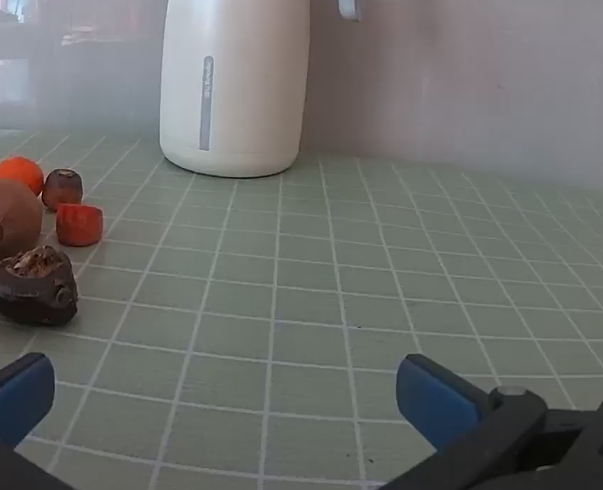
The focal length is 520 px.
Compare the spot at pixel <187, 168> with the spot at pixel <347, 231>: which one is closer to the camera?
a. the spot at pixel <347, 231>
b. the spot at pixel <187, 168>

a. the spot at pixel <347, 231>

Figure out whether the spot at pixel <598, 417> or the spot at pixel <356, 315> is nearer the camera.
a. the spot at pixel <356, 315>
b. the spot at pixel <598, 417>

b. the spot at pixel <598, 417>

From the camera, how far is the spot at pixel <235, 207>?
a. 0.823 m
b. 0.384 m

b. 0.384 m

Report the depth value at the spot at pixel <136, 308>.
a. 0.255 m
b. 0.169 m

a. 0.255 m

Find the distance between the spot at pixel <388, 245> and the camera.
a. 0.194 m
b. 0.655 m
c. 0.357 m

c. 0.357 m

